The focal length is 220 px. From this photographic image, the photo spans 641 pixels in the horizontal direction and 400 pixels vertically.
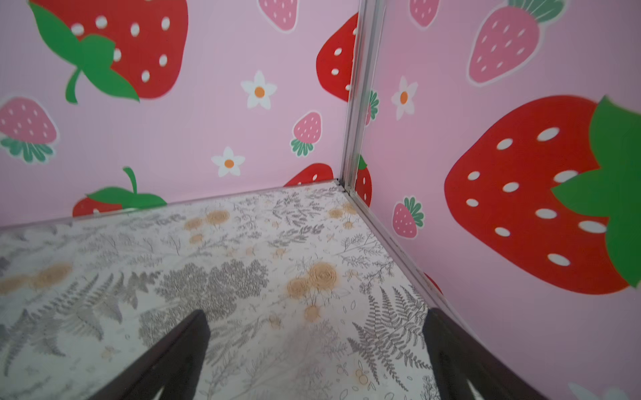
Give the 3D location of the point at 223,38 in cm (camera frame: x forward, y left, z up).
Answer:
(36.5, 15.2, 24.0)

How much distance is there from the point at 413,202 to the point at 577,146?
0.691 feet

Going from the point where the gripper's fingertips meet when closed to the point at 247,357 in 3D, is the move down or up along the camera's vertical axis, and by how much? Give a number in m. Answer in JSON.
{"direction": "down", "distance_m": 0.112}

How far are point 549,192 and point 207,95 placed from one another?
0.48 metres

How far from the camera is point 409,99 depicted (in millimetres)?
365

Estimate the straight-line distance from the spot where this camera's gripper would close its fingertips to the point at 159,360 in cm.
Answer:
5.6

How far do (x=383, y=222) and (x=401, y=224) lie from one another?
56mm

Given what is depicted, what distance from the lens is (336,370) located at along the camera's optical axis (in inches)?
9.36

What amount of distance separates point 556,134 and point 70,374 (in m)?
0.51

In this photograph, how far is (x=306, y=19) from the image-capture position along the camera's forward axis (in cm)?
39.1

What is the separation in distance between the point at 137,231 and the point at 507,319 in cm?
54.9

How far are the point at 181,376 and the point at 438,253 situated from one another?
14.35 inches

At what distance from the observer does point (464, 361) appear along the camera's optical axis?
0.07 m

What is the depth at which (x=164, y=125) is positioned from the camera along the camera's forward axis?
15.60 inches

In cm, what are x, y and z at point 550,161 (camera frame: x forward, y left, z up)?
(21.2, -22.1, 3.0)

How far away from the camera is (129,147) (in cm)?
39.4

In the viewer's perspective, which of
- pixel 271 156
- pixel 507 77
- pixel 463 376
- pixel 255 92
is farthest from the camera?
pixel 271 156

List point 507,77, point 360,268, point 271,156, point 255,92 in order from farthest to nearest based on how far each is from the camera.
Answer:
point 271,156, point 255,92, point 360,268, point 507,77

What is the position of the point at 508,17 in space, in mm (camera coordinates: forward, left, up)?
(224, -192, 168)

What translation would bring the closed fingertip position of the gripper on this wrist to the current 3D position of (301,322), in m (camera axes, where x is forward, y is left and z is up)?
(0.179, 0.020, -0.093)

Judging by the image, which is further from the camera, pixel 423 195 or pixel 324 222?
pixel 324 222

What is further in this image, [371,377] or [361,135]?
[361,135]

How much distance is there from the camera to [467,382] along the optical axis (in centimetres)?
7.2

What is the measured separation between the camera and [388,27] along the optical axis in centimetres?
38.6

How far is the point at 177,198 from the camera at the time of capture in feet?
1.53

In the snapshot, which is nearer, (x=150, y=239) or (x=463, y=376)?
(x=463, y=376)

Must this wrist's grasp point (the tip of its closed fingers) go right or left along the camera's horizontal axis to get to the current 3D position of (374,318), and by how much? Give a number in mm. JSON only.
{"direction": "right", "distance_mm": 72}
